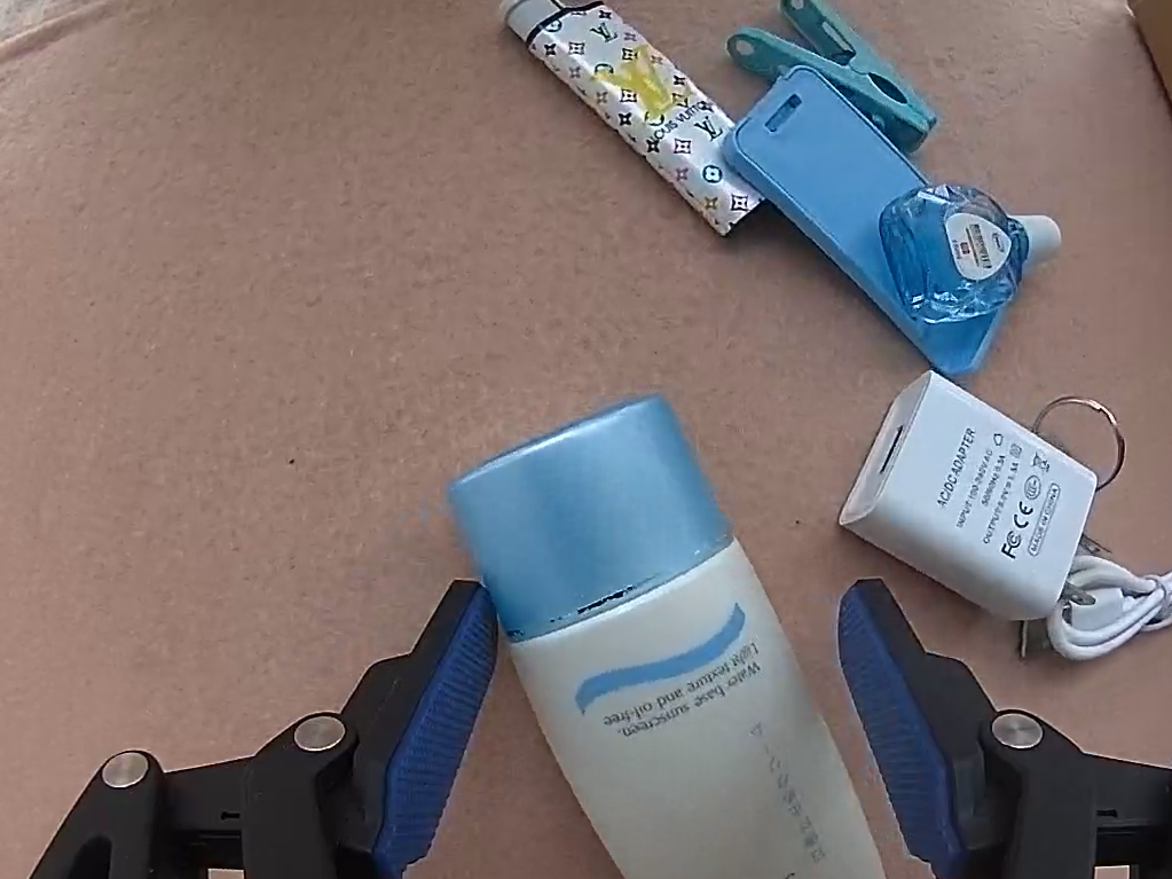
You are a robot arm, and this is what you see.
Operator: Would nudging the white charger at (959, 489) leftward in the camera's view give it more room from the white AQUA bottle at (685, 732)?
[A] yes
[B] no
Robot: B
Operator: If the white charger and the round blue lid were accidentally swapped, on which side of the round blue lid would the white charger then be, right or left?
[A] right
[B] left
Robot: B
